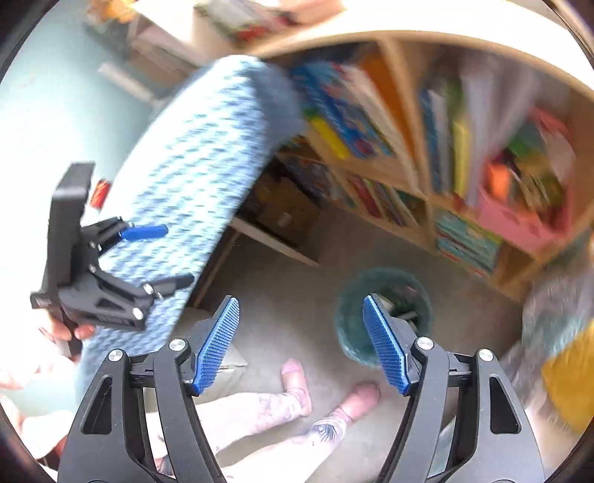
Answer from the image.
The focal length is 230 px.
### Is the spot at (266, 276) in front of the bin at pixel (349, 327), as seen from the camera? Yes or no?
No

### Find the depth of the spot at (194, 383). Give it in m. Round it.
About 0.06 m

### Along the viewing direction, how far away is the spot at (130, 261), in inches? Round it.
About 12 in

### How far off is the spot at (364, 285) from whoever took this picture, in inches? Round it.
About 23 in

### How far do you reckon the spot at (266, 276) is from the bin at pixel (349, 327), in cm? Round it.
About 57 cm

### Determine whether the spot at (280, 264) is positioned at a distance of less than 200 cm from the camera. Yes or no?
Yes

